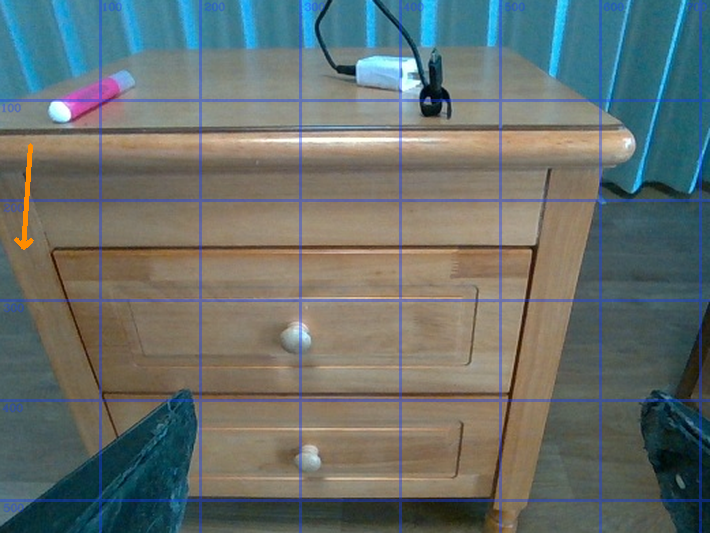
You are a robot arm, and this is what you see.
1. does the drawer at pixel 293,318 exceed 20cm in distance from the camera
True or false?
True
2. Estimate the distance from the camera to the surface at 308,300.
43.6cm
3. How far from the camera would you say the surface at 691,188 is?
149.0cm
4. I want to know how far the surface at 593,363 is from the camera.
89.8cm
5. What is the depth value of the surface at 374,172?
38.2cm
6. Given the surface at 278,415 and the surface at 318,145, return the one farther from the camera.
The surface at 278,415
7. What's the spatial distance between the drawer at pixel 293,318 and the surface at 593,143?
25.8cm
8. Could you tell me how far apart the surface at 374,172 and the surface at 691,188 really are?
145.1cm
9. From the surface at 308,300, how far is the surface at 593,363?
65.1cm
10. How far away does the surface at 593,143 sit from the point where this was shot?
35.7cm
